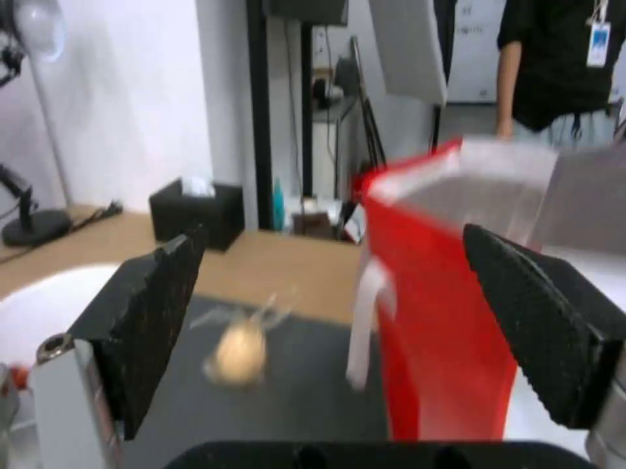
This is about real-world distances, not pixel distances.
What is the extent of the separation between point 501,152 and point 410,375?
0.752 ft

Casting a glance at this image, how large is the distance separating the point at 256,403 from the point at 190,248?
38.5 centimetres

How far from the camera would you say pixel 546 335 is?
0.276 feet

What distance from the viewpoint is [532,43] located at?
1353 mm

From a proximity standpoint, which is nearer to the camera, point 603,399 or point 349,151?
point 603,399

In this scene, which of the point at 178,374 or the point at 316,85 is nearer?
the point at 178,374

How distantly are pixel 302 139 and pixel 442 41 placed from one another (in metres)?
0.767

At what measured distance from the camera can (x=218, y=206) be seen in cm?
73.8

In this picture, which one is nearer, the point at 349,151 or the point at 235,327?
the point at 235,327

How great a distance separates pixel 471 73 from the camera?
7.943 feet

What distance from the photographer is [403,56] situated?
1.665m

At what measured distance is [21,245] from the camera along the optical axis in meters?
0.785

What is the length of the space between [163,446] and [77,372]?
0.413 meters

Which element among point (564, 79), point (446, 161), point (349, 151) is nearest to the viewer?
point (446, 161)

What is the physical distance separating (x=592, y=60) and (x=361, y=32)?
5.571 ft

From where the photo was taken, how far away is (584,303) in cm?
7.9

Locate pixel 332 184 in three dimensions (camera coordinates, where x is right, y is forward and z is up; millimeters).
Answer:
(109, 2002, 227)

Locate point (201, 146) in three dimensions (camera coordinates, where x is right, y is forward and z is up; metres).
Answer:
(-0.298, 0.834, 0.171)

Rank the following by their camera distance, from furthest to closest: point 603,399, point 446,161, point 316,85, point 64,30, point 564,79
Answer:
point 316,85 > point 564,79 > point 64,30 > point 446,161 > point 603,399

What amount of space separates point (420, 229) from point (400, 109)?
9.106 feet

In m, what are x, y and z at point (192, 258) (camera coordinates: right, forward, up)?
(-0.043, 0.111, -0.007)

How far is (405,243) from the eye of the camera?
8.13 inches

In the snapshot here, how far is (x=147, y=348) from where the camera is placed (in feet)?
0.276
